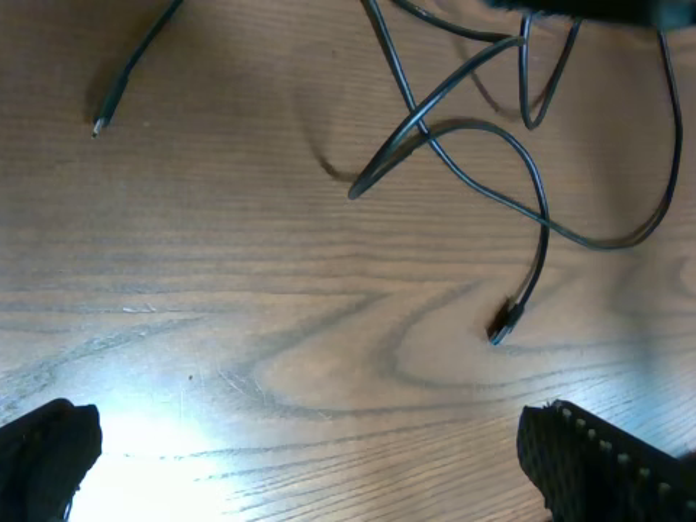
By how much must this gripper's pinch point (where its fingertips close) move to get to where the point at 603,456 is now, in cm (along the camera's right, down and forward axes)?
(4.9, -0.2, -1.6)

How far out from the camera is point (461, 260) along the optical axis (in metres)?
0.334

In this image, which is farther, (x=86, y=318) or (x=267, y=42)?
(x=267, y=42)

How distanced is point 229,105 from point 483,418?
0.276m

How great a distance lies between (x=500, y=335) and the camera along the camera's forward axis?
0.352 meters

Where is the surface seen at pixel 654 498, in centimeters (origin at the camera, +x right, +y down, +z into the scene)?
(4.3, 3.3, 6.9)

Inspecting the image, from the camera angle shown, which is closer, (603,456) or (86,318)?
(603,456)

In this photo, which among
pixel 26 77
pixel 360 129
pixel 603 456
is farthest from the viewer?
pixel 360 129

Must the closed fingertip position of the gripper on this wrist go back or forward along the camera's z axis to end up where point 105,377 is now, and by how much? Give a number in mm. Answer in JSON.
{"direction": "forward", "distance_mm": 125}

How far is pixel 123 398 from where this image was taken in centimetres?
22.4

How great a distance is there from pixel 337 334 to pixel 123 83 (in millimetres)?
177

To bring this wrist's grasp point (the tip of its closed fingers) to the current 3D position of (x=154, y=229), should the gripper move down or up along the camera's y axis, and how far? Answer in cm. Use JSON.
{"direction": "up", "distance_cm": 4.9}

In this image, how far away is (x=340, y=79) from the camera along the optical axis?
0.280 m

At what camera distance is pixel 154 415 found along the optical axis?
0.761 feet

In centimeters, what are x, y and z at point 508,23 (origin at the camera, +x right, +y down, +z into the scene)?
(11.5, -17.2, 34.9)

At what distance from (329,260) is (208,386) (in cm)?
9.9

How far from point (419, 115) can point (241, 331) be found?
17.8 centimetres

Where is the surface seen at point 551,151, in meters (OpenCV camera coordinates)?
(0.158, -0.085, 0.378)

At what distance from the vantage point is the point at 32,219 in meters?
0.201

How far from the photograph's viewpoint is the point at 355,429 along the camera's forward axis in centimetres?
29.5

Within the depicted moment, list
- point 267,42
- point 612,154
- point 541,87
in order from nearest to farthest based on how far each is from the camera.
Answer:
point 267,42, point 541,87, point 612,154

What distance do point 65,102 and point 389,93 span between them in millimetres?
183

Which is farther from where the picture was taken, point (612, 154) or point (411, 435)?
point (612, 154)

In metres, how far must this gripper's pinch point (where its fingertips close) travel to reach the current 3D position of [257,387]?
0.175

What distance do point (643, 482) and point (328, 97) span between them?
0.248 metres

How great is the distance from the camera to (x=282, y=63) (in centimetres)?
26.0

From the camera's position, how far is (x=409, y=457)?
317mm
